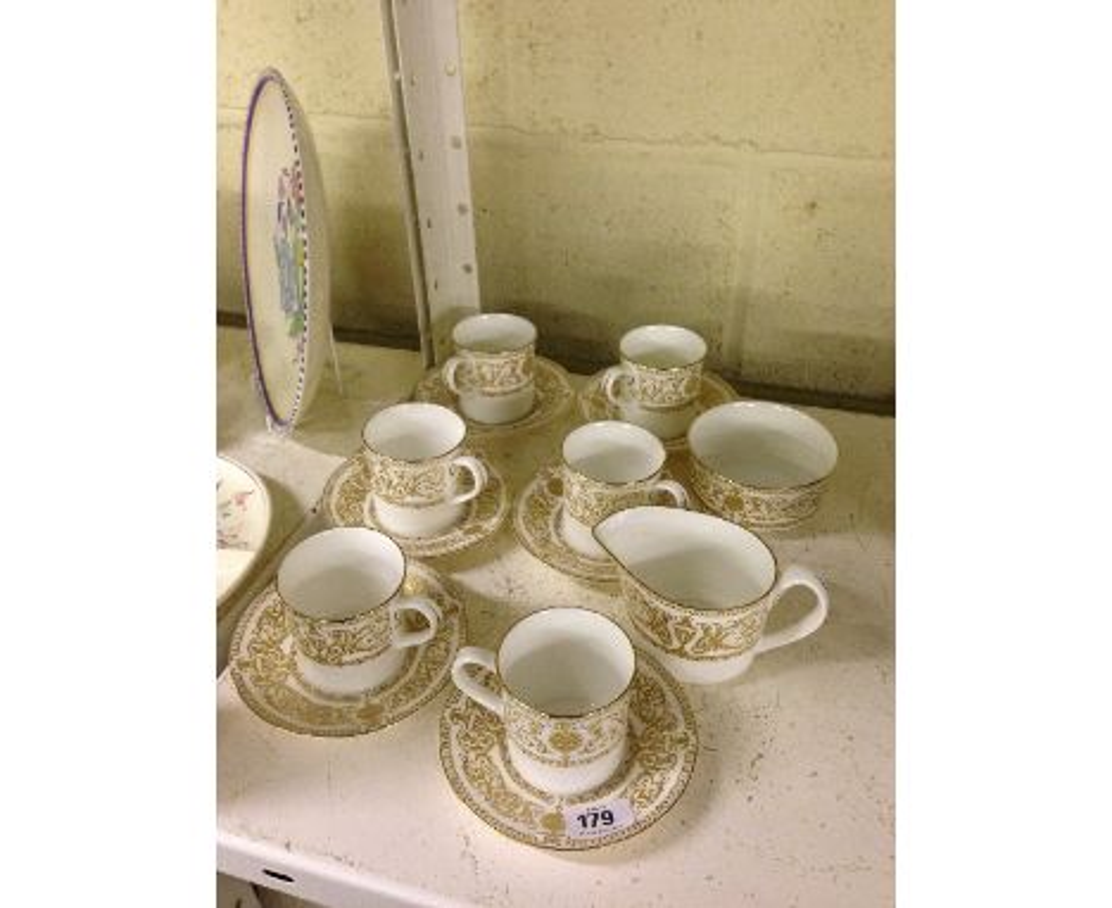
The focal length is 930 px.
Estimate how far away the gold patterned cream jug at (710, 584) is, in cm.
69.1
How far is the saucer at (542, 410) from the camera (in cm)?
94.7
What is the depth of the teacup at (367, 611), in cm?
66.5
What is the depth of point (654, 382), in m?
0.88
